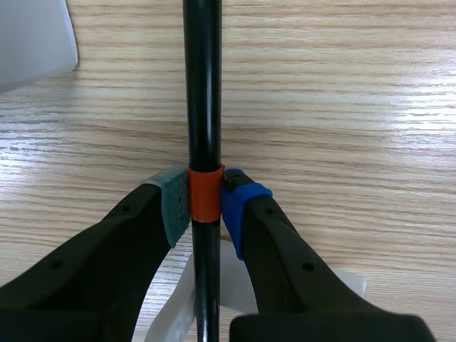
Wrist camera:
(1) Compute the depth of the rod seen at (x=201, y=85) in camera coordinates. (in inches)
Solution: 3.6 in
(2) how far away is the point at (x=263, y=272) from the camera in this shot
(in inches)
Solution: 3.1 in
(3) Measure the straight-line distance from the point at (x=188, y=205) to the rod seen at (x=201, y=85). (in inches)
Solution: 1.9 in
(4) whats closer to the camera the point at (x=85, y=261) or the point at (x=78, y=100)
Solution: The point at (x=85, y=261)
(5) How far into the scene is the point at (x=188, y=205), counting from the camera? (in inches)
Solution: 4.5 in
